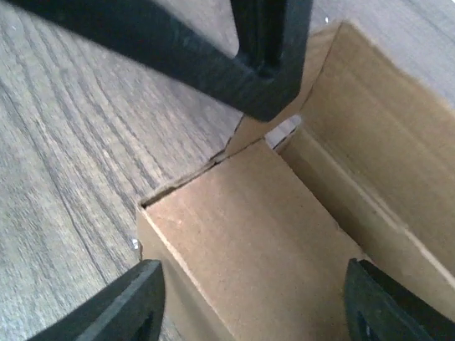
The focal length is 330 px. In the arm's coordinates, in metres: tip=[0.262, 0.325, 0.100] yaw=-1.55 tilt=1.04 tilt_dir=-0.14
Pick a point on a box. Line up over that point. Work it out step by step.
Box: pixel (383, 178)
Spot straight below the gripper: (251, 282)
Gap right in the image ~ 0.038 m
Gap up in the image ~ 0.029 m
Image right, in the arm's axes = (cos(yaw), sin(yaw)) = (cos(-1.55), sin(-1.55)) = (0.021, -1.000)
Image up, in the arm's axes = (-sin(yaw), cos(yaw)) = (1.000, 0.021)
Move = gap right * image right + gap up * image up = 0.038 * (0.021, -1.000) + 0.029 * (1.000, 0.021) = (0.030, -0.037) m
New position = tip + move = (0.262, 0.325) + (0.030, -0.037) = (0.292, 0.288) m
Distance to move = sqrt(0.030**2 + (-0.037)**2) = 0.048 m
Lined up before moving (within 0.02 m)? 0.048 >= 0.02, so no
